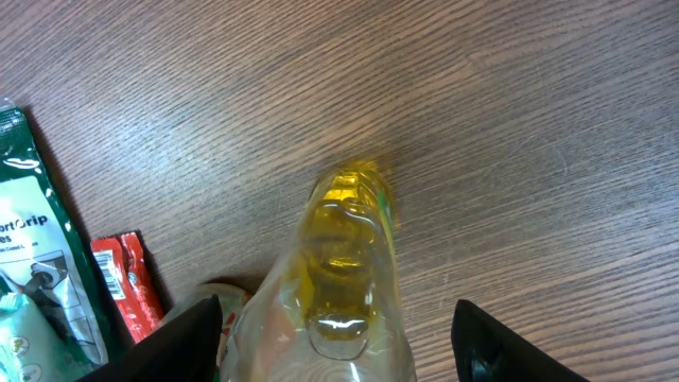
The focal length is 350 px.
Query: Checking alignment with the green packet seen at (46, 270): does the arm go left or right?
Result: Left for the green packet seen at (46, 270).
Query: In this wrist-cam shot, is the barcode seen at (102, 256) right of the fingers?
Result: nope
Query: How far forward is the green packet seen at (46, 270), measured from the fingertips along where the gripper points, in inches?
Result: 4.0 in from the fingertips.
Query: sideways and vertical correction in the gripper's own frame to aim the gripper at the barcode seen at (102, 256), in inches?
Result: It's 5.8 in left and 2.2 in down.
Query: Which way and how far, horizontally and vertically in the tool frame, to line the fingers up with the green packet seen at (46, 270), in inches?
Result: It's 7.2 in left and 2.5 in down.
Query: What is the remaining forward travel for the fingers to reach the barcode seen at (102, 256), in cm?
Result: 10.5 cm.
